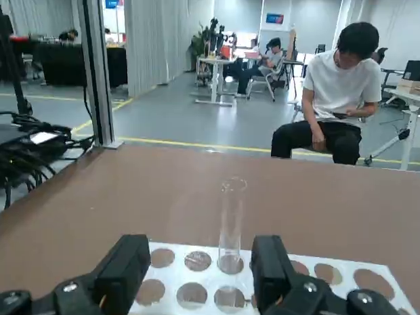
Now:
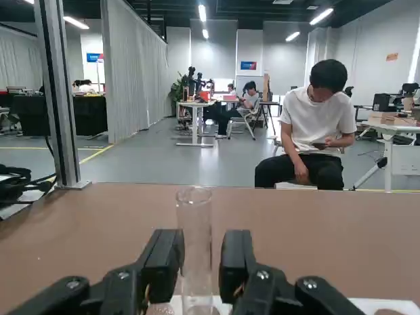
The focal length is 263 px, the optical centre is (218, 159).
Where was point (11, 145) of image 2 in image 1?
[36, 94]
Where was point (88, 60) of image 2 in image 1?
[107, 7]
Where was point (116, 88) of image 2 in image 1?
[136, 39]
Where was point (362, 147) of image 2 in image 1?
[386, 115]
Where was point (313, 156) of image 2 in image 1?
[332, 124]
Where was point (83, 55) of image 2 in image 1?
[102, 1]
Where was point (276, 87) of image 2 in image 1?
[302, 45]
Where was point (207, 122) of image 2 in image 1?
[227, 80]
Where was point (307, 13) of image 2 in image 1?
out of view
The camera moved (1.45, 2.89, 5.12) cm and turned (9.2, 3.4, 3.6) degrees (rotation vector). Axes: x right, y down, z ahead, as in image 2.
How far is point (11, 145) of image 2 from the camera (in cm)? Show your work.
Same point in image 1: (36, 94)
Lens distortion: small
Without the rotation = (36, 94) rotated by (-9.2, -3.4, -3.6) degrees = (14, 148)
Disparity in x = 14 − 11 = 3 px, too small to triangulate
Depth by eye ≈ 413.8 cm
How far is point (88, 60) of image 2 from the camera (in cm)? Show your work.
Same point in image 1: (107, 7)
Lens distortion: small
Without the rotation = (107, 7) rotated by (-9.2, -3.4, -3.6) degrees = (89, 63)
Disparity in y = 63 − 60 = 3 px, too small to triangulate
Depth by eye ≈ 613.3 cm
